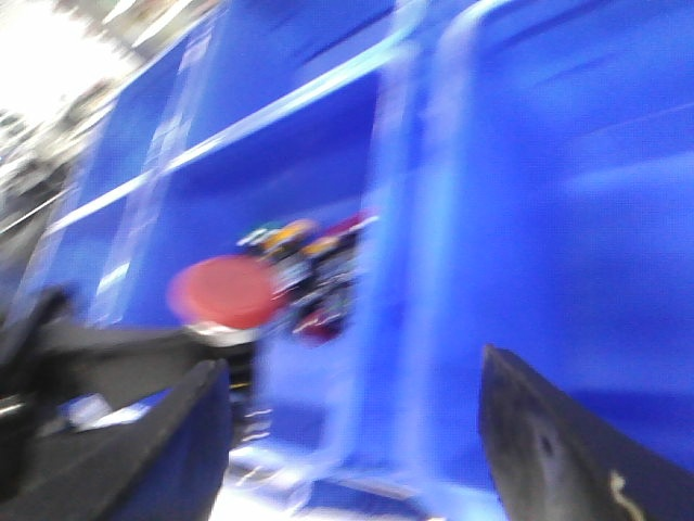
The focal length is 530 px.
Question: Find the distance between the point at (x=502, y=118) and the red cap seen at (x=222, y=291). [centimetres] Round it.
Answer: About 25 centimetres, straight-line.

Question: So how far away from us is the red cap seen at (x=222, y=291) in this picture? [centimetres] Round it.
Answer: I'd say 20 centimetres.

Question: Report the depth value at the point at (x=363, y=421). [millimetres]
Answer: 308 millimetres.

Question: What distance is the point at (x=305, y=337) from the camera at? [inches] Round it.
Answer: The point at (x=305, y=337) sits about 24 inches away.

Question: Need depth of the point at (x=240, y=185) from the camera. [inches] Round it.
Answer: Roughly 27 inches.

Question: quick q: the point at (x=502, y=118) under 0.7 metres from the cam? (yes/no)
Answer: yes

